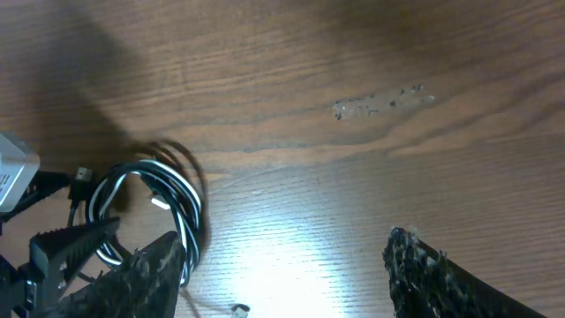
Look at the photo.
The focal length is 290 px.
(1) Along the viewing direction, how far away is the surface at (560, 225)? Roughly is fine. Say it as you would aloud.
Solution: Twenty-three centimetres
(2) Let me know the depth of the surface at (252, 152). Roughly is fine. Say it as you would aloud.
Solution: Twenty-six centimetres
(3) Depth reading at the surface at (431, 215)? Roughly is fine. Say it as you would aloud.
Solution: Twenty-four centimetres
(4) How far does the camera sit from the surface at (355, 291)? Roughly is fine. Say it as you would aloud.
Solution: Twenty-six centimetres
